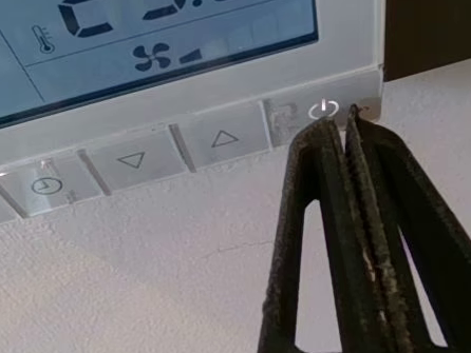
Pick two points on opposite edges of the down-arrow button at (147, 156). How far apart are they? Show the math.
Real size ≈ 1.4 cm
Endpoints: (98, 173), (178, 147)
Size in pixels = √((178 − 98)² + (173 − 147)²) = 84 px
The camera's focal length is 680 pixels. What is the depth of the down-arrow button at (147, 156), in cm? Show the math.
Depth = focal length × real size / size in pixels = 680 × 1.4 / 84 = 11.3 cm
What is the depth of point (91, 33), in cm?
9.0
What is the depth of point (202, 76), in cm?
10.2
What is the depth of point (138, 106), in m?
0.105
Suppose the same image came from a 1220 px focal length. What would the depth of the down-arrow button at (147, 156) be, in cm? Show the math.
Depth = focal length × real size / size in pixels = 1220 × 1.4 / 84 = 20.3 cm
